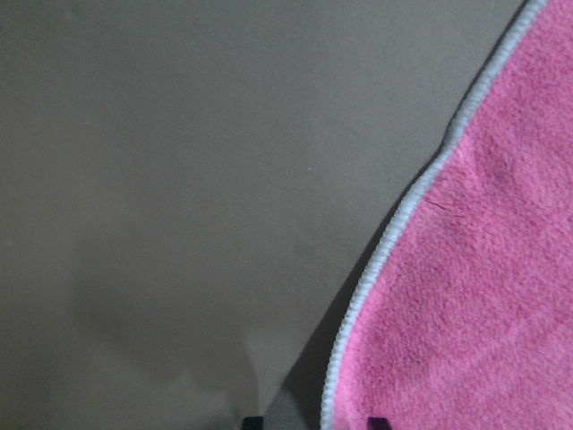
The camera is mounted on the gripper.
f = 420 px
what depth is the surface at x=26, y=82 at 16.9 cm
What's the camera's distance to the surface at x=526, y=300? 16.3 cm
Please determine how far apart the surface at x=526, y=300 and the surface at x=26, y=82 are. 21.9 cm
How far from the camera would you say the surface at x=549, y=244 is? 16.3 cm
From where this photo was taken, how far away is the surface at x=495, y=95? 16.7 cm
What depth does the camera see the surface at x=275, y=135 at? 16.8 cm
